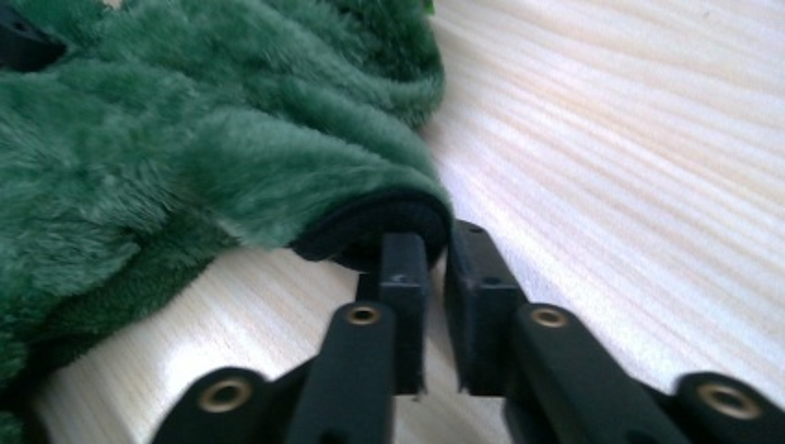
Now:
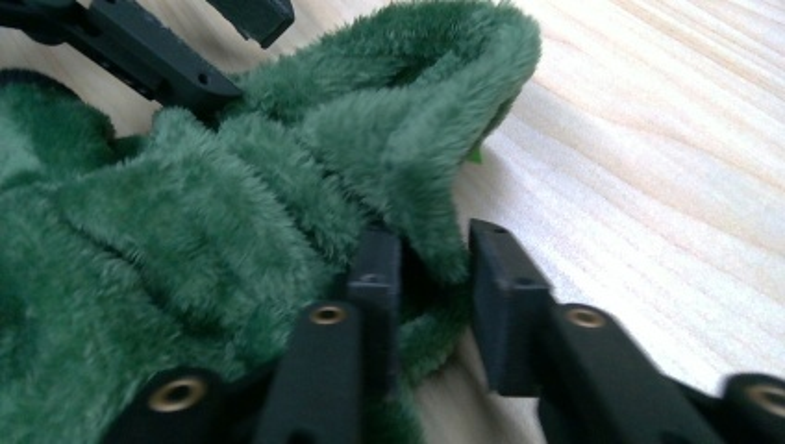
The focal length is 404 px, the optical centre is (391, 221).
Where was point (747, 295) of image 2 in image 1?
[640, 89]
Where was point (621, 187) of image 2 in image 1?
[542, 33]
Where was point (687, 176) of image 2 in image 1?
[590, 21]
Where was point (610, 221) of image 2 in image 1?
[536, 55]
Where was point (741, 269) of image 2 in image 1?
[634, 73]
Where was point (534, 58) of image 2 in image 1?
out of view
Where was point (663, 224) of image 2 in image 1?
[576, 53]
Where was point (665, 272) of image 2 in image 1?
[581, 83]
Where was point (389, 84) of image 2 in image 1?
out of view
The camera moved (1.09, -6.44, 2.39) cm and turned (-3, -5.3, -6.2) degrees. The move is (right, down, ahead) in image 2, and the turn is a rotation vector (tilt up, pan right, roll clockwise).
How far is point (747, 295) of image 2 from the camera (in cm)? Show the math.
Same point in image 1: (640, 89)
Lens distortion: small
Without the rotation = (640, 89) rotated by (3, 5.3, 6.2) degrees = (716, 88)
Shift in y = 88 - 295 = -207 px
Pixels from centre = 88 - 221 = -133 px
Depth = (focal length × move down - pixels from centre × move ahead) / shift = (404 × (-6.44) - (-133) × 2.39) / (-207) = (-2601.76 - (-317.87)) / (-207) = -2283.89 / (-207) = 11.0 cm
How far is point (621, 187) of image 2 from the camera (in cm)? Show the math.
Same point in image 1: (542, 33)
Lens distortion: small
Without the rotation = (542, 33) rotated by (3, 5.3, 6.2) degrees = (613, 19)
Shift in y = 19 - 187 = -168 px
Pixels from centre = 19 - 221 = -202 px
Depth = (focal length × move down - pixels from centre × move ahead) / shift = (404 × (-6.44) - (-202) × 2.39) / (-168) = (-2601.76 - (-482.78)) / (-168) = -2118.98 / (-168) = 12.6 cm
